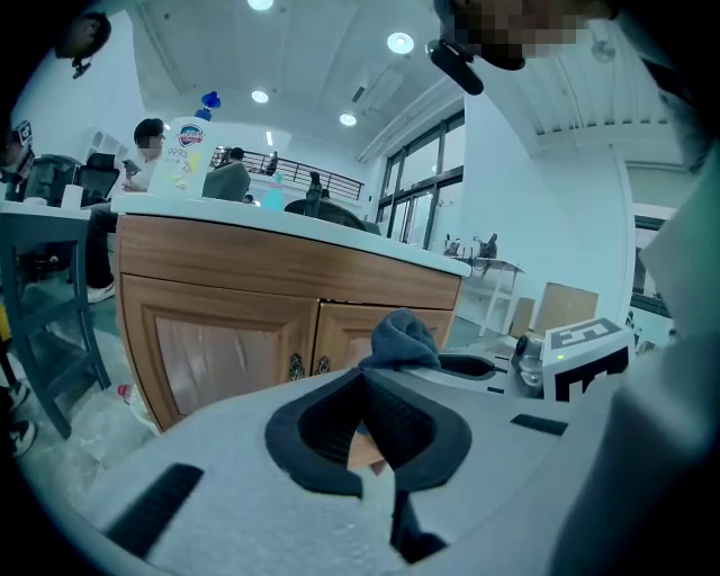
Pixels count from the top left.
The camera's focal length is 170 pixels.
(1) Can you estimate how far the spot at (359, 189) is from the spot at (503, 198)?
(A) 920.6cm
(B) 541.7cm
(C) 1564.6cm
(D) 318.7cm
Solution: B
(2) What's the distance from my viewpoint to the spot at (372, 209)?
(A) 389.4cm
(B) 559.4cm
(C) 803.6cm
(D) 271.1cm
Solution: B
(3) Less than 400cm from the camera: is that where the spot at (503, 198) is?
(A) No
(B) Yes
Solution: B
